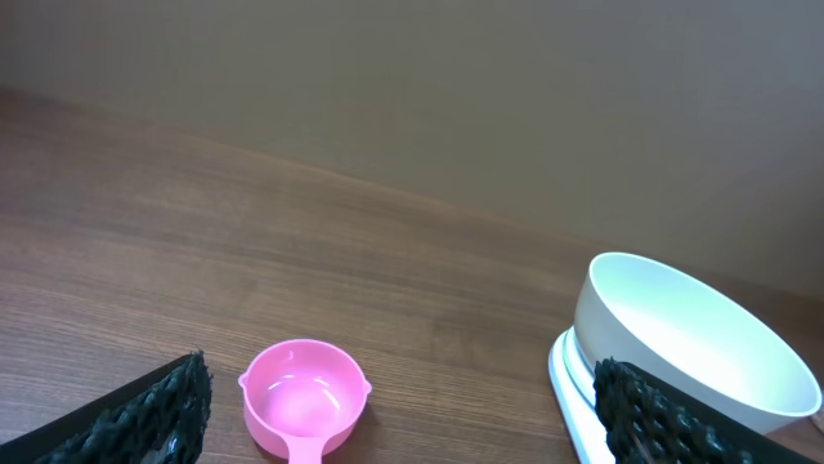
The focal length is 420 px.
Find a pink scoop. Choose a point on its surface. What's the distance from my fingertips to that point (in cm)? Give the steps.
Where the fingertips would meet: at (408, 381), depth: about 9.5 cm
Pink scoop: at (304, 386), depth: about 28.1 cm
Forward = object depth - fingertip depth = 28.1 - 9.5 = 18.6 cm
Right of the fingertips: about -7.2 cm
Down from the fingertips: about 6.9 cm
Straight-line distance = sqrt(forward^2 + right^2 + down^2) = sqrt(18.6^2 + (-7.2)^2 + 6.9^2) = 21.1 cm
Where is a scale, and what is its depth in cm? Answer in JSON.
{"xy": [571, 373], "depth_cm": 33.6}
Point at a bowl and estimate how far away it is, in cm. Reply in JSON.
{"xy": [657, 321], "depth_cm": 39.0}
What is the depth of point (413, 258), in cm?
47.9
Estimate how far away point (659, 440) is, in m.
0.08
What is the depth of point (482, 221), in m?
0.62
